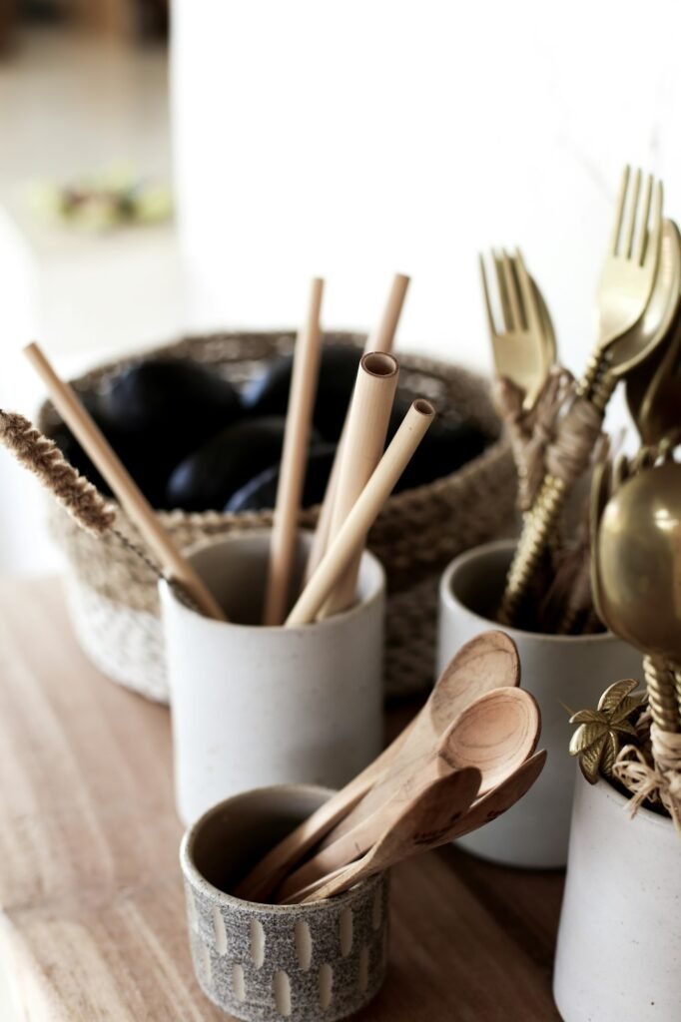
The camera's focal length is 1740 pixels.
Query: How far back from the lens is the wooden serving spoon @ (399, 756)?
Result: roughly 60.1 cm
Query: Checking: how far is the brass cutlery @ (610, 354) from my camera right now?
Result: roughly 61.5 cm
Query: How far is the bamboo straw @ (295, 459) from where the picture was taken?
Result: roughly 68.1 cm
